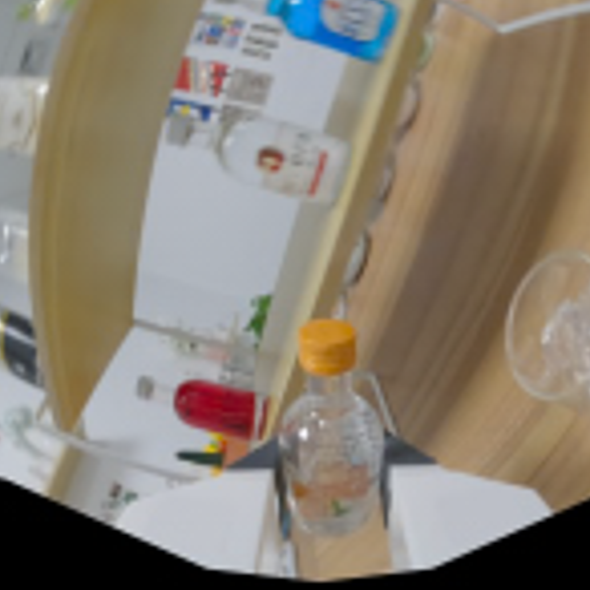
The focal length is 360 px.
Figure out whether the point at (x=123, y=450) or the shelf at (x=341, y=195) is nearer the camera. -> shelf at (x=341, y=195)
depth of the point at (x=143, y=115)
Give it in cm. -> 25.0
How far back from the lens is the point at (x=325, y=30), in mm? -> 140
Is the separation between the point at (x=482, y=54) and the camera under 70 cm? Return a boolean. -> True
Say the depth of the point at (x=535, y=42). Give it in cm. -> 21.1
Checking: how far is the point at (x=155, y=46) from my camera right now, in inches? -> 8.2
